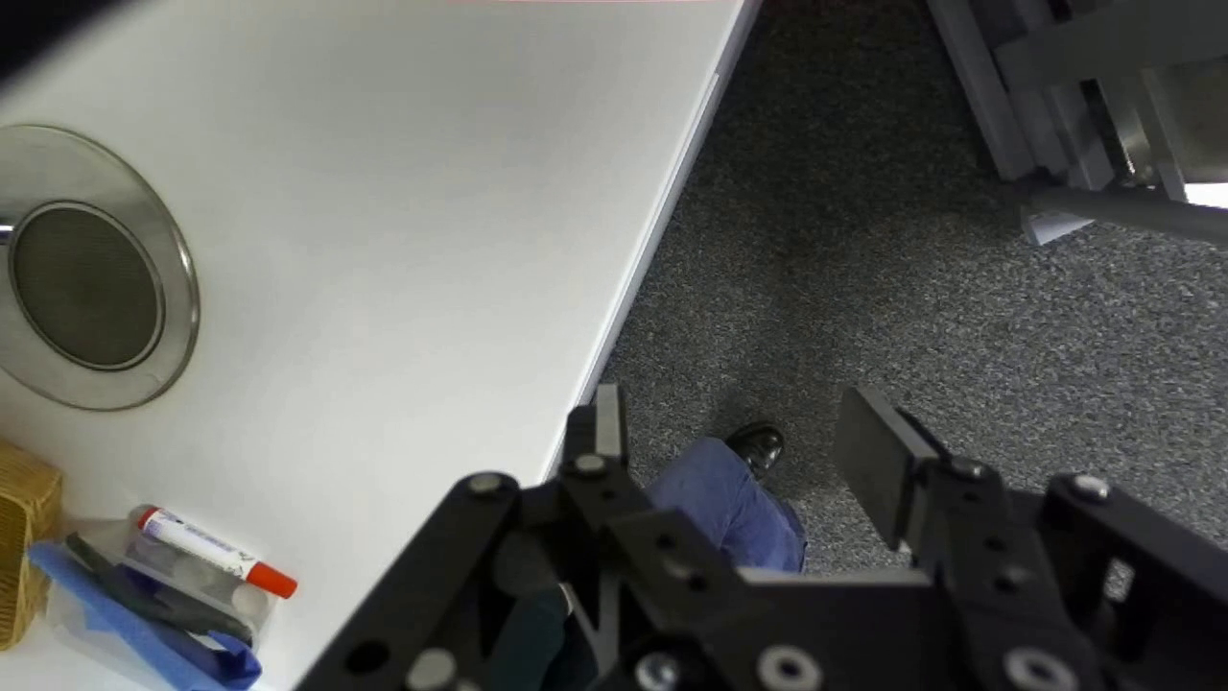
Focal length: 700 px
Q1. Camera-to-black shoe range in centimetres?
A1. roughly 143.9 cm

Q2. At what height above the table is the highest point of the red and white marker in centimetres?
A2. roughly 1.6 cm

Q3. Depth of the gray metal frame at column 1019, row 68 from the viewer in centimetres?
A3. roughly 111.1 cm

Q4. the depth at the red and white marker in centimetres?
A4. roughly 56.5 cm

